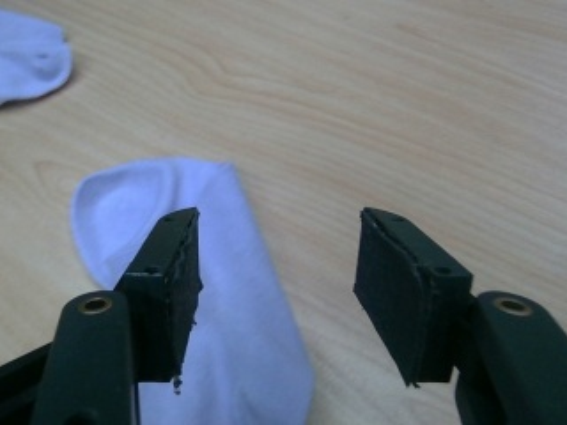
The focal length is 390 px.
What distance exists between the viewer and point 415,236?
0.087m

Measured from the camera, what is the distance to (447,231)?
18.8cm

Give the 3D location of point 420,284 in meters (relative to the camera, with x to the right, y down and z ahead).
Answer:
(0.025, 0.013, 0.074)

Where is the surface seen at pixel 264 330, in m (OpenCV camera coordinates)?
(-0.008, 0.047, 0.155)

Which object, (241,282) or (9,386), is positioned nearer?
(9,386)

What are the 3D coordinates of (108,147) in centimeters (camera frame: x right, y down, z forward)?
(-9.8, -3.7, 20.9)

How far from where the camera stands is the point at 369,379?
150mm

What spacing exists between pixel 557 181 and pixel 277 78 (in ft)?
0.530

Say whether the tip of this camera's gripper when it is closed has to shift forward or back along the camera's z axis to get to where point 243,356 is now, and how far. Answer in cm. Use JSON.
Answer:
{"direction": "forward", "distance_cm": 3.7}

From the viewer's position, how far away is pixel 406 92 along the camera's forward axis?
239 millimetres

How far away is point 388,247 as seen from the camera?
0.087m

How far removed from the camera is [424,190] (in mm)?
200

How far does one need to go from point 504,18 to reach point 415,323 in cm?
29.0

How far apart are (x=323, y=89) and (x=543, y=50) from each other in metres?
0.148

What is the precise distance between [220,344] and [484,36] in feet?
0.864

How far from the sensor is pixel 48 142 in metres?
0.210

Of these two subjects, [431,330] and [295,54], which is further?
[295,54]

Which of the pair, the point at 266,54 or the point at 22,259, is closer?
the point at 22,259

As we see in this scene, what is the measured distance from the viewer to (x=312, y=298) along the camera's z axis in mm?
167

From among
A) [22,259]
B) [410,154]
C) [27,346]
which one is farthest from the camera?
[410,154]

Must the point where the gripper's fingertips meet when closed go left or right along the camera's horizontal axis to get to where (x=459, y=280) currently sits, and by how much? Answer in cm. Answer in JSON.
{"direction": "right", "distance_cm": 3.3}

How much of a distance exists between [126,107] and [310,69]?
11.8 centimetres

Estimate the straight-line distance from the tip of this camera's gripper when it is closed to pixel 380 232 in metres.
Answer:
0.032

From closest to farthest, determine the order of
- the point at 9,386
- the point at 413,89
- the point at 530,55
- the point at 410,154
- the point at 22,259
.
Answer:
1. the point at 9,386
2. the point at 22,259
3. the point at 410,154
4. the point at 413,89
5. the point at 530,55

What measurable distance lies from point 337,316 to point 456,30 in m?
0.223

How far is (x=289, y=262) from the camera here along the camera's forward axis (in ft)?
0.576

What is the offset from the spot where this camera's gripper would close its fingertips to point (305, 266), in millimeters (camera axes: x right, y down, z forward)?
(11, 18, 62)
